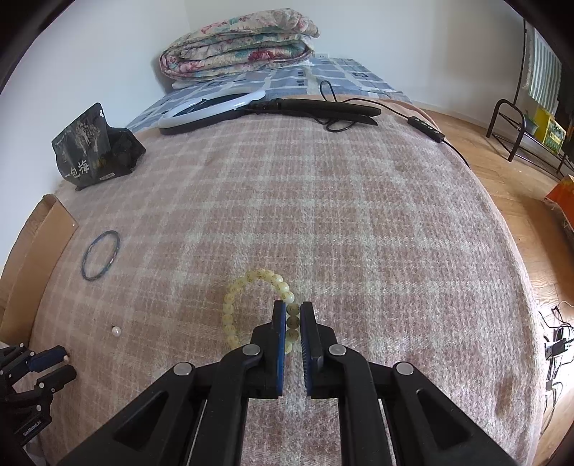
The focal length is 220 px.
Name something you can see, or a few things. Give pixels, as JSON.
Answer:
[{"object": "folded quilt", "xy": [240, 42]}, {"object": "ring light", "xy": [212, 108]}, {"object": "pale yellow bead bracelet", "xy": [233, 304]}]

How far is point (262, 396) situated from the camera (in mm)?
61

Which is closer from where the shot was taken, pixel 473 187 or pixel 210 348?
pixel 210 348

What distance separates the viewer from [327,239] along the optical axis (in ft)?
0.560

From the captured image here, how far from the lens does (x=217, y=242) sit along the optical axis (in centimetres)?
18.0

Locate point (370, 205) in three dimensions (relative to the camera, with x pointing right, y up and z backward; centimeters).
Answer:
(7.3, 4.0, -18.7)

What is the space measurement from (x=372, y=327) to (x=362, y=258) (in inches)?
2.07

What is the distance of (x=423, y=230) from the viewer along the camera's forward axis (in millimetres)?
166

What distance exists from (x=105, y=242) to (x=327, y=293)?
25.7 cm

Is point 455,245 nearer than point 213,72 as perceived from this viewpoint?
Yes

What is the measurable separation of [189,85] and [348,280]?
1156 mm

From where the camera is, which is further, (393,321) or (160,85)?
(160,85)

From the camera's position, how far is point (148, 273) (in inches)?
6.63

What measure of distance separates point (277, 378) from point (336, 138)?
0.933 feet

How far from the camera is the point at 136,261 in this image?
0.178 metres

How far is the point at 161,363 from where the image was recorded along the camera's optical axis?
0.407 feet

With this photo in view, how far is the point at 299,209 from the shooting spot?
0.628 ft

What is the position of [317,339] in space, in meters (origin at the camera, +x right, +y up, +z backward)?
(0.011, -0.035, -0.080)
